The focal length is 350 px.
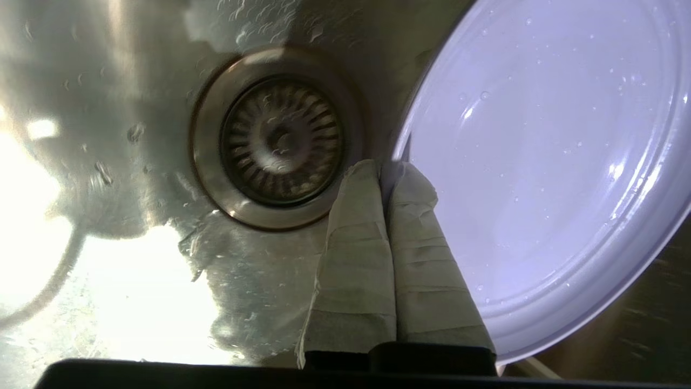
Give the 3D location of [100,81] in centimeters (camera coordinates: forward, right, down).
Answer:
(17.1, -12.3, -5.8)

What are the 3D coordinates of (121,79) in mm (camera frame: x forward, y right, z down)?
(176, -115, -60)

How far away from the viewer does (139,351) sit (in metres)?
0.22

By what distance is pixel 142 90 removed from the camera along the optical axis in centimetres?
18.2

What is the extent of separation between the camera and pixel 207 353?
254 millimetres

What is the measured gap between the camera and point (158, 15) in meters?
0.18

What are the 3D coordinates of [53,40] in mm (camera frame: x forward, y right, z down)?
(157, -134, -71)

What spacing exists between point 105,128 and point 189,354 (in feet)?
0.53

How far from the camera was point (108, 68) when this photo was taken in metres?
0.17

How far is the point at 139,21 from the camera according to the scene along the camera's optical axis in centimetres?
17.3

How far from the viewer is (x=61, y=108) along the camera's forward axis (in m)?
0.17

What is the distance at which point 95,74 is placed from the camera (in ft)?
0.56

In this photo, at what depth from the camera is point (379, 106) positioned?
10.63 inches
